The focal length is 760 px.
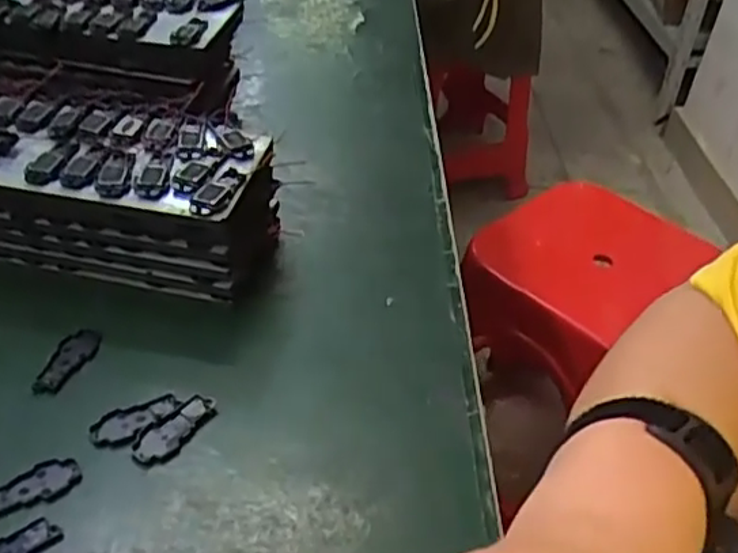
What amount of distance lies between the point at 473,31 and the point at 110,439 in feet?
4.321

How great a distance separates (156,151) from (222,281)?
7.5cm

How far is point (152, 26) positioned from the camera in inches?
18.41

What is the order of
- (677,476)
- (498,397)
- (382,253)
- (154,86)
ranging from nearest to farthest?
1. (677,476)
2. (382,253)
3. (154,86)
4. (498,397)

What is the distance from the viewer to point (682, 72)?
6.407 feet

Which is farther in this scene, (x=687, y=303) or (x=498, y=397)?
(x=498, y=397)

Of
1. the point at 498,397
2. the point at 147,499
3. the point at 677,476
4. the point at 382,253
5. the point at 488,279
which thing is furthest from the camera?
the point at 498,397

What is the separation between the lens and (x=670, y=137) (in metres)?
1.956

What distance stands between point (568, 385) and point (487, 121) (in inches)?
38.62

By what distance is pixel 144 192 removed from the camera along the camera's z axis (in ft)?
1.164

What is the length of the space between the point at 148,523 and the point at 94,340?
10.4cm

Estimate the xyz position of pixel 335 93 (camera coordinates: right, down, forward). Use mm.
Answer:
(-27, -148, 609)

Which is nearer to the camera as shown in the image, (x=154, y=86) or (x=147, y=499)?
(x=147, y=499)

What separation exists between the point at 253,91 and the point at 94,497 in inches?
14.20

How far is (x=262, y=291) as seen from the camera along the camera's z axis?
1.301ft

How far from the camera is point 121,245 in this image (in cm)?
37.2

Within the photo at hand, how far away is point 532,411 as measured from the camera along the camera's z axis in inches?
51.95

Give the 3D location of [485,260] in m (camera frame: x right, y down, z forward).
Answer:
(0.141, -0.020, 0.924)

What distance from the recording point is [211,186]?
0.356 meters

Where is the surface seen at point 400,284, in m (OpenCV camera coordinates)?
(0.017, 0.004, 0.409)

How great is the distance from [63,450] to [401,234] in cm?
21.7

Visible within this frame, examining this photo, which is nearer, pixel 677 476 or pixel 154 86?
pixel 677 476

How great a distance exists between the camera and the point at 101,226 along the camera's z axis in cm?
36.6
